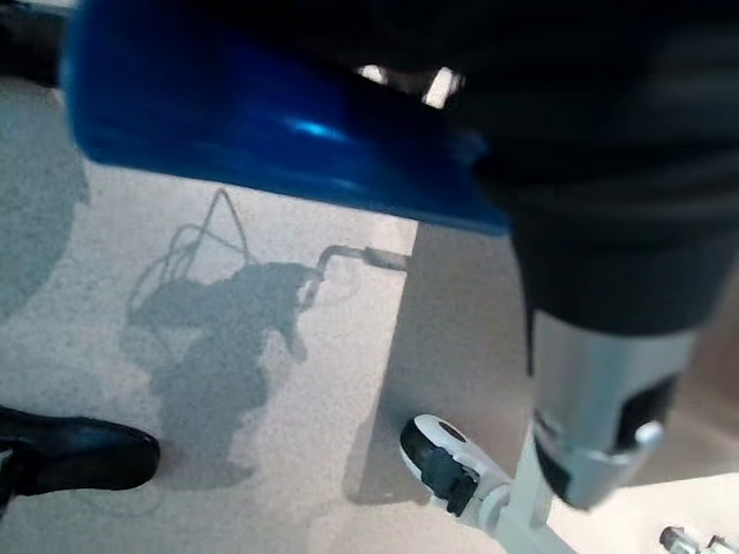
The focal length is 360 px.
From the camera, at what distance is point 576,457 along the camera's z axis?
0.303ft

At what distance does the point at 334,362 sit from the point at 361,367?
0.039 meters

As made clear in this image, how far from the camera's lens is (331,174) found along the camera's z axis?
0.067 metres

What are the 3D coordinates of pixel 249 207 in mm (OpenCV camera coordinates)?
(-137, -95, 391)

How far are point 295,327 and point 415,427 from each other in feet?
0.681

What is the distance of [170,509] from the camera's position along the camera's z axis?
40.6 cm

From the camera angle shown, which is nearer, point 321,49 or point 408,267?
point 321,49

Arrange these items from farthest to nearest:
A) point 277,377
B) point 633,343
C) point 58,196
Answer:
1. point 277,377
2. point 58,196
3. point 633,343

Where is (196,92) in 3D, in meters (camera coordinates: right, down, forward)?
(-0.026, -0.029, 0.053)

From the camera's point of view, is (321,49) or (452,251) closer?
(321,49)

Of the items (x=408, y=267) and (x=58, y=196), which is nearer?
(x=58, y=196)

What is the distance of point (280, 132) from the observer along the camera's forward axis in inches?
2.37

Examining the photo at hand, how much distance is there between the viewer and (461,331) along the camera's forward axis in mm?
527

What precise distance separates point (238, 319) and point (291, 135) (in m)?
0.374

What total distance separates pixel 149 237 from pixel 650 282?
1.356 ft

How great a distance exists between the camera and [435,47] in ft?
0.162

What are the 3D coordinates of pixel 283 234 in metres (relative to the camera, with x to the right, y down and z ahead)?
(-0.106, -0.068, 0.408)

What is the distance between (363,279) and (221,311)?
0.549 feet

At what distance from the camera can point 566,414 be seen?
85mm

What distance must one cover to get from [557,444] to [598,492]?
0.073 feet

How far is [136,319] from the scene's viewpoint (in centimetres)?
36.7

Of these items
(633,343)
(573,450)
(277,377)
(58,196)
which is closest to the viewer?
(633,343)

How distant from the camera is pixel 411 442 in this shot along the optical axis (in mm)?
461
